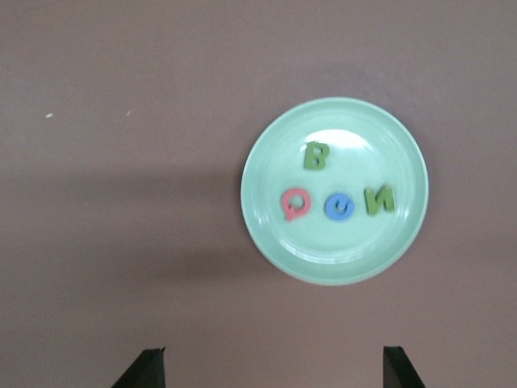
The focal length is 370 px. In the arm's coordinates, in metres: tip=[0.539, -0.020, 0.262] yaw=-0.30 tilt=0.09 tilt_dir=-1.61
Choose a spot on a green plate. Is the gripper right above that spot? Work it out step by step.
Green plate: pixel (335, 183)
Where the gripper would land: (280, 224)
Offset right in the image ≈ 0.062 m
Offset up in the image ≈ 0.044 m
Image right, in the arm's axes = (cos(yaw), sin(yaw)) = (cos(-0.30), sin(-0.30)) = (0.955, -0.296)
Image up, in the arm's axes = (-sin(yaw), cos(yaw)) = (0.296, 0.955)
Move = offset right * image right + offset up * image up = 0.062 * (0.955, -0.296) + 0.044 * (0.296, 0.955) = (0.072, 0.024) m
Goal = tip + move = (0.539, -0.020) + (0.072, 0.024) = (0.611, 0.004) m
Length of the move = sqrt(0.072^2 + 0.024^2) = 0.076 m
Lined up (within 0.02 m)? 0.076 >= 0.02, so no
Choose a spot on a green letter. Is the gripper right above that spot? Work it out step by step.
Green letter: pixel (384, 198)
Where the gripper would land: (280, 224)
Offset right in the image ≈ 0.116 m
Offset up in the image ≈ 0.028 m
Image right, in the arm's axes = (cos(yaw), sin(yaw)) = (cos(-0.30), sin(-0.30)) = (0.955, -0.296)
Image up, in the arm's axes = (-sin(yaw), cos(yaw)) = (0.296, 0.955)
Move = offset right * image right + offset up * image up = 0.116 * (0.955, -0.296) + 0.028 * (0.296, 0.955) = (0.119, -0.008) m
Goal = tip + move = (0.539, -0.020) + (0.119, -0.008) = (0.658, -0.028) m
Length of the move = sqrt(0.119^2 + (-0.008)^2) = 0.119 m
Lined up (within 0.02 m)? 0.119 >= 0.02, so no
